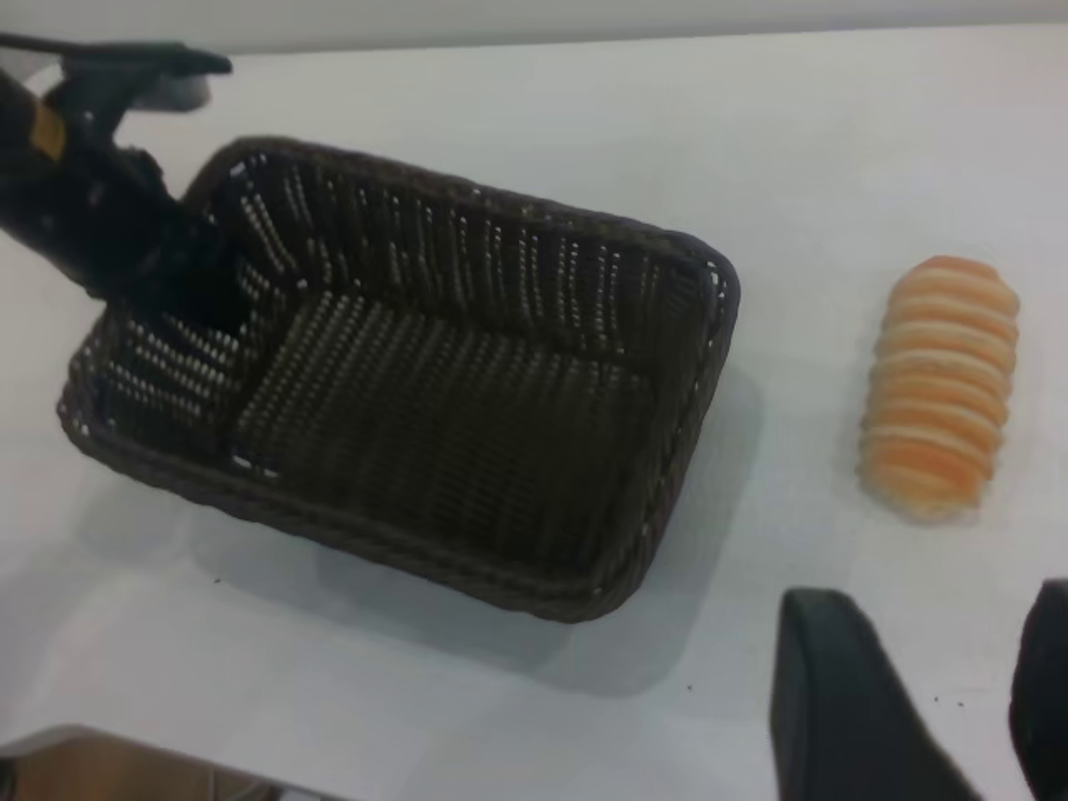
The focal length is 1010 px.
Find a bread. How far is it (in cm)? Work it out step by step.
Position in the image: (938, 384)
Opposite edges: (917, 517), (962, 259)
Span in pixels = sqrt((962 - 917)^2 + (517 - 259)^2) = 262 px
Physical span: about 13.6 cm
Distance from the camera = focal length * physical span / span in pixels = 1010 * 13.6 / 262 = 52.4 cm
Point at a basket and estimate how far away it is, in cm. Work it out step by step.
Position in the image: (469, 269)
Opposite edges: (334, 547), (460, 179)
Span in pixels = sqrt((460 - 334)^2 + (547 - 179)^2) = 389 px
Physical span: about 19.8 cm
Distance from the camera = focal length * physical span / span in pixels = 1010 * 19.8 / 389 = 51.4 cm
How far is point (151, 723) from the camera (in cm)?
53.3
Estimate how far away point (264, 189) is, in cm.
56.4
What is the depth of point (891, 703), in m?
0.097
